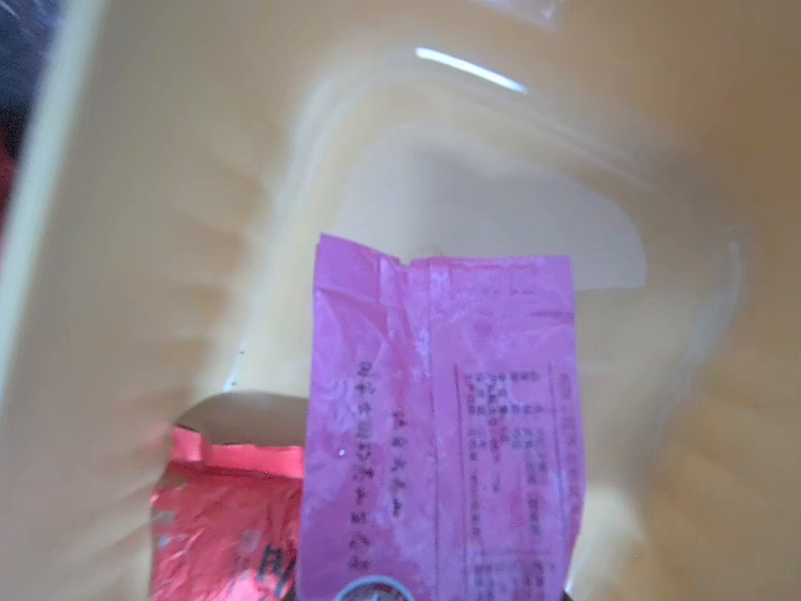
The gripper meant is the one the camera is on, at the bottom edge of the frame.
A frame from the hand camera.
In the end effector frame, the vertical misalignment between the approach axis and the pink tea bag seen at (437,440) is 4.3 cm up.
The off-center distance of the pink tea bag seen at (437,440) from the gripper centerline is 0.2 cm right.
